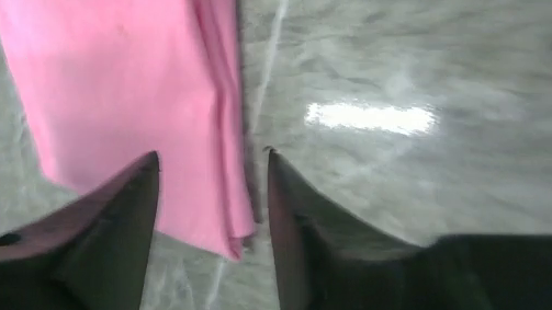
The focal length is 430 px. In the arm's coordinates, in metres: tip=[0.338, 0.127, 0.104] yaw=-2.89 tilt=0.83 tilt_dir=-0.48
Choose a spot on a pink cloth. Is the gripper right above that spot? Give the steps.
Pink cloth: at (114, 19)
Spot straight below the gripper: (338, 94)
Gap right in the image ≈ -0.142 m
Gap up in the image ≈ 0.028 m
Image right, in the arm's axes = (cos(yaw), sin(yaw)) = (cos(-2.89), sin(-2.89)) = (-0.969, -0.249)
Image up, in the arm's axes = (-sin(yaw), cos(yaw)) = (0.249, -0.969)
Move = gap right × image right + gap up × image up = -0.142 × (-0.969, -0.249) + 0.028 × (0.249, -0.969) = (0.145, 0.008) m
Goal = tip + move = (0.338, 0.127) + (0.145, 0.008) = (0.483, 0.135) m
Distance to move = √(0.145² + 0.008²) = 0.145 m
Lined up (within 0.02 m)? 0.145 ≥ 0.02, so no
